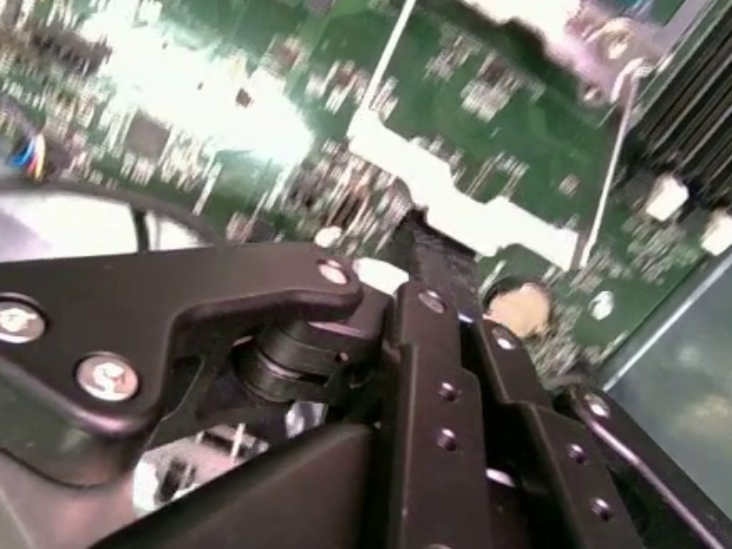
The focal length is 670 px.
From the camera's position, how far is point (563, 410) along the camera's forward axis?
11.8cm

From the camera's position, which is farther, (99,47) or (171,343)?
(99,47)

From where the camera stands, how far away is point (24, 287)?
76 mm

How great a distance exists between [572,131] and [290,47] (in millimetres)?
80

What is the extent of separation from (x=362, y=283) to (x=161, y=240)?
11.4 cm

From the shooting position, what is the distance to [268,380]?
11.1 cm

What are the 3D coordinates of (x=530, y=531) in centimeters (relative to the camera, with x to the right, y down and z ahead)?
(2.1, 3.3, 8.4)

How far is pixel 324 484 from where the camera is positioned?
0.249 feet

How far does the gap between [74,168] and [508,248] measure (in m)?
0.131

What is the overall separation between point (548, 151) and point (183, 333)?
135 millimetres

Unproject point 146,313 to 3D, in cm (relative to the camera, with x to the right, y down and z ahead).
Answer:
(-2.7, 0.5, 8.3)

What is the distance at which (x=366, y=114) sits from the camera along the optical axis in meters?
0.185

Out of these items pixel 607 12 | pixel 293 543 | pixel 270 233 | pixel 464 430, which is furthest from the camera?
pixel 270 233

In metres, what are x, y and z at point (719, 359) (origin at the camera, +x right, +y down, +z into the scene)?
(0.099, 0.024, 0.184)

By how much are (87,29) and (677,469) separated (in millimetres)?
172

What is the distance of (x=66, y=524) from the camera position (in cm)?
6.5

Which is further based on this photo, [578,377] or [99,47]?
[578,377]

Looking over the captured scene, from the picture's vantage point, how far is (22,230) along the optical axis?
0.219 m

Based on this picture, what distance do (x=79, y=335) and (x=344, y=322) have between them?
5.0cm

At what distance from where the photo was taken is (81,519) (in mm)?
66

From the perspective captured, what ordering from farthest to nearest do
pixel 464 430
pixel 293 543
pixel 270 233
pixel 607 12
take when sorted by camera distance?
pixel 270 233
pixel 607 12
pixel 464 430
pixel 293 543

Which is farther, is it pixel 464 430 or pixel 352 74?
pixel 352 74

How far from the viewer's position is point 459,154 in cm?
19.1
